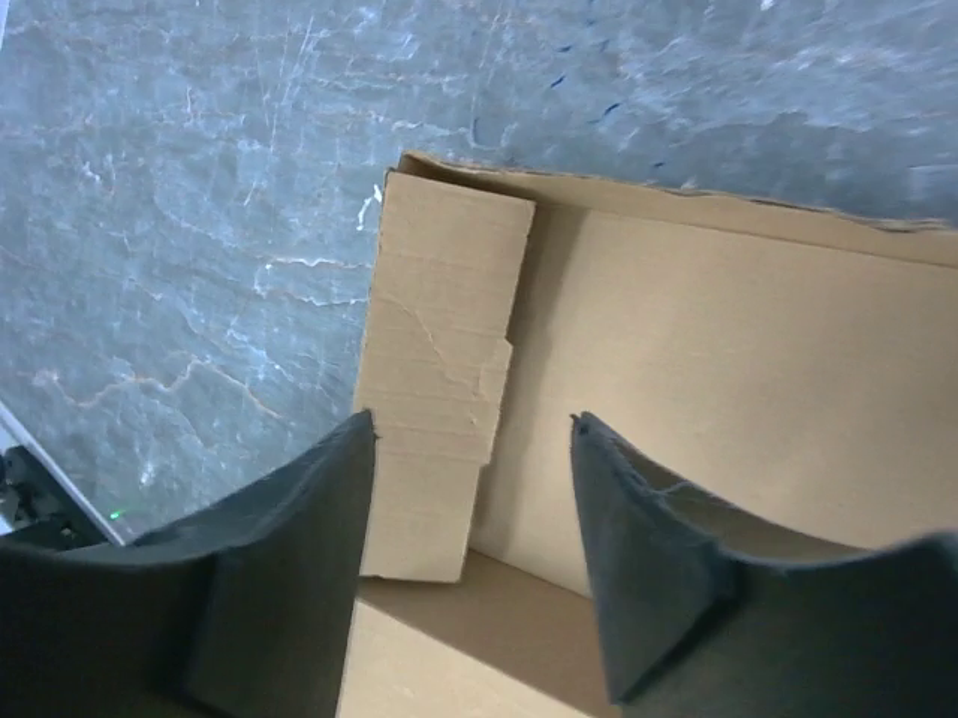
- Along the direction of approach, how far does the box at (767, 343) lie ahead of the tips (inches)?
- Along the gripper's pointing direction, the box at (767, 343) lies ahead of the fingertips by 2.7 inches.
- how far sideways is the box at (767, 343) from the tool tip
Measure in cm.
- Measured sideways from the fingers, the position of the box at (767, 343) is 11.6 centimetres to the right.
